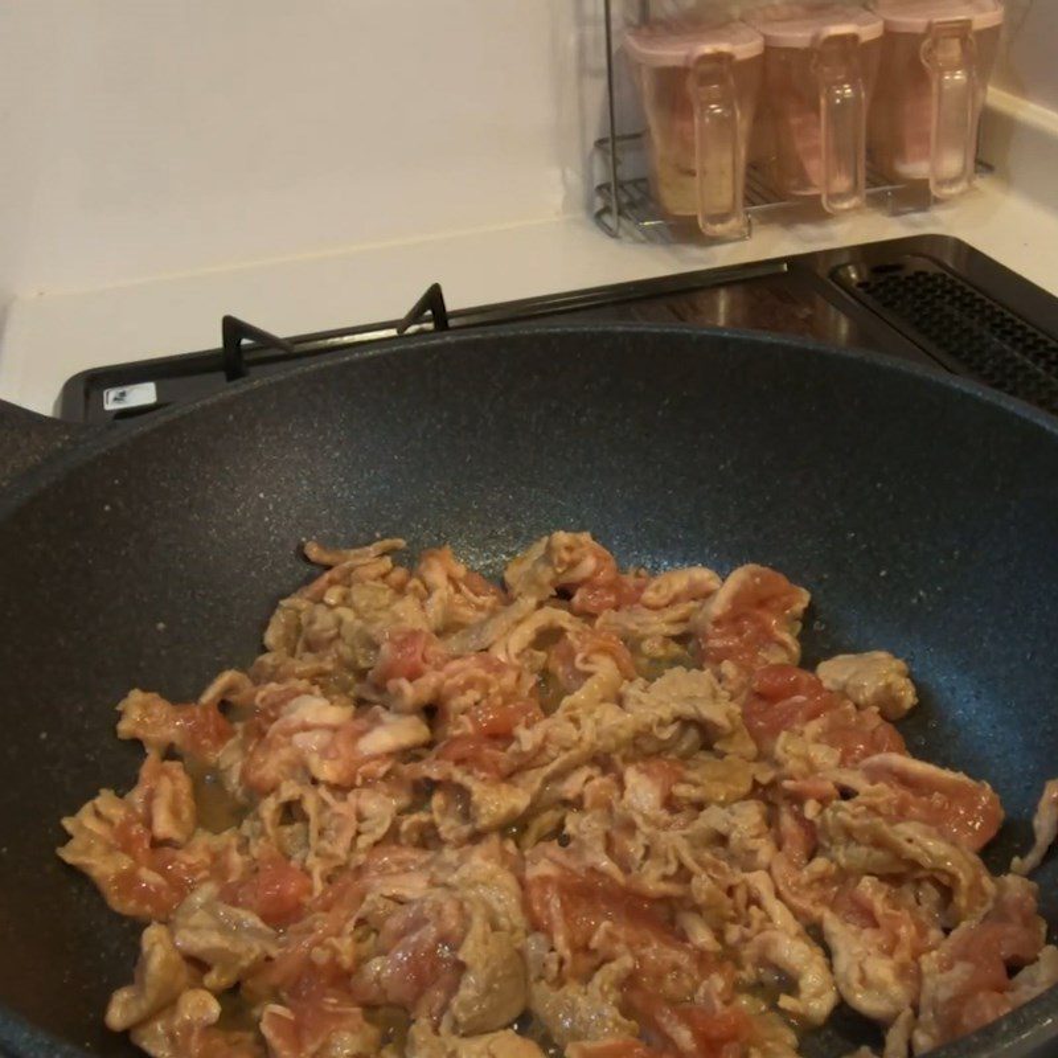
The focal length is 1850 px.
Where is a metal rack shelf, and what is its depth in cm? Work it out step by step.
Position in the image: (684, 228)
Edges: (597, 196), (930, 204)
Span in the image = √((930 - 597)² + (204 - 196)²) = 333 px
True span ≈ 19.3 cm
Depth = focal length × true span / span in the image = 1850 × 19.3 / 333 = 107.2 cm
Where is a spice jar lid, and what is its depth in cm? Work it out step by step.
Position in the image: (691, 41)
Edges: (624, 45), (763, 39)
Span in the image = √((763 - 624)² + (45 - 39)²) = 139 px
True span ≈ 7.4 cm
Depth = focal length × true span / span in the image = 1850 × 7.4 / 139 = 98.5 cm
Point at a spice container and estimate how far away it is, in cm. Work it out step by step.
Position in the image: (700, 117)
Edges: (692, 24), (710, 236)
Span in the image = √((710 - 692)² + (236 - 24)²) = 213 px
True span ≈ 11.4 cm
Depth = focal length × true span / span in the image = 1850 × 11.4 / 213 = 99.0 cm
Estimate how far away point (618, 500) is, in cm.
87.6
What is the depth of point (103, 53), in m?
0.977
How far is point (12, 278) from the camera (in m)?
1.020
